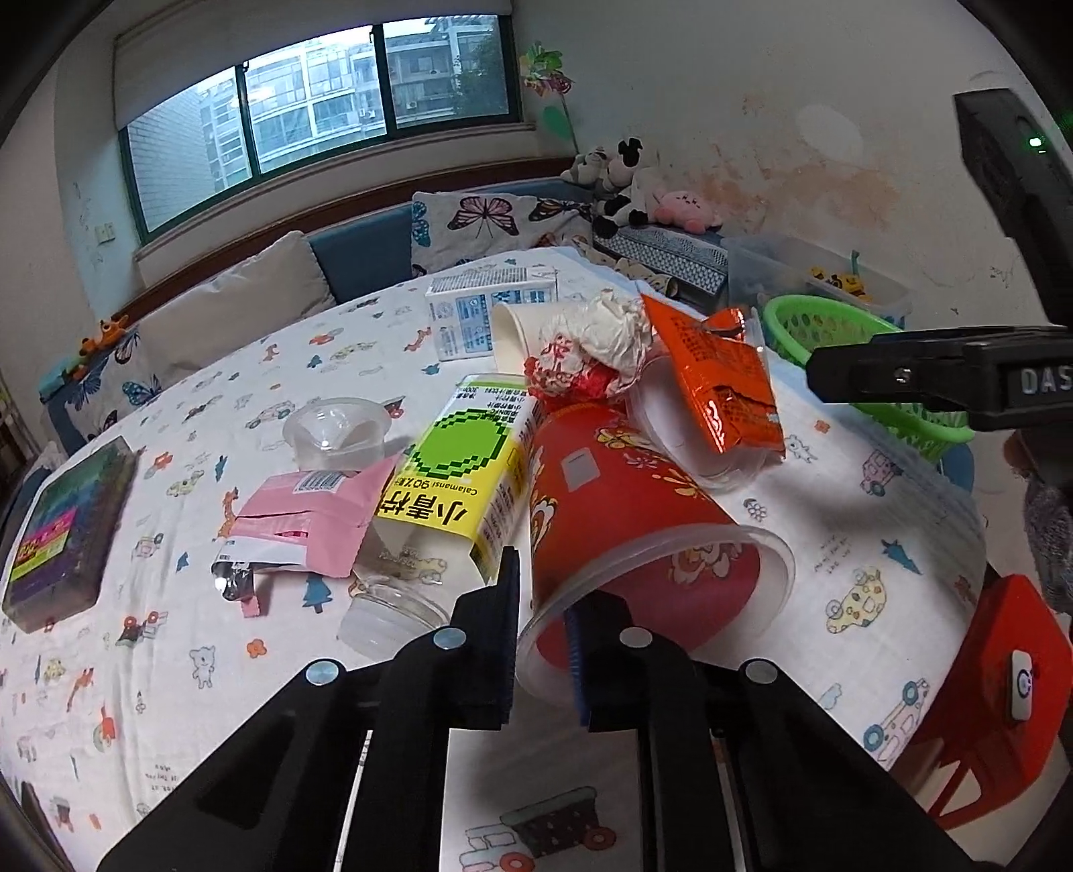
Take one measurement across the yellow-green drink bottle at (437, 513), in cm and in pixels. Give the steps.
Real size ≈ 5.9 cm
Opposite edges: (383, 493), (508, 541)
Size in pixels = sqrt((508 - 383)^2 + (541 - 493)^2) = 134 px
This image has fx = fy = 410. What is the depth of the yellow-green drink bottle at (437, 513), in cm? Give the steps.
Distance = focal length * real size / size in pixels = 410 * 5.9 / 134 = 18.1 cm
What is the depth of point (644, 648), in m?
0.074
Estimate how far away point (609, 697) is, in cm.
6.6
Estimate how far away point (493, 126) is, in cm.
155.6
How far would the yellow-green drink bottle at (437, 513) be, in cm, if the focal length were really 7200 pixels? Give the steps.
Distance = focal length * real size / size in pixels = 7200 * 5.9 / 134 = 317.0 cm
